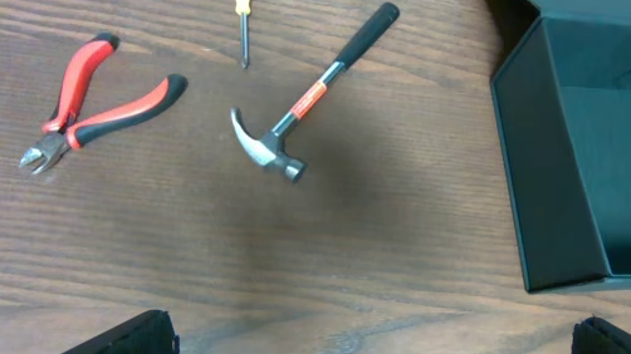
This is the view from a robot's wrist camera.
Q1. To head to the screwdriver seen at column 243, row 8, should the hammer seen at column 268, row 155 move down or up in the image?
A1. up

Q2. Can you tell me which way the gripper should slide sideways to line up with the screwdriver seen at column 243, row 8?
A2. left

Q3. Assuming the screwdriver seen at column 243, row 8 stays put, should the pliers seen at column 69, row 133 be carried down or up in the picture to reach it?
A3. up

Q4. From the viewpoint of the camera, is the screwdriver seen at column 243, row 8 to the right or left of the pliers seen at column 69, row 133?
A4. right

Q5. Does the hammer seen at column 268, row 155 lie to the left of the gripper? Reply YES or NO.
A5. YES

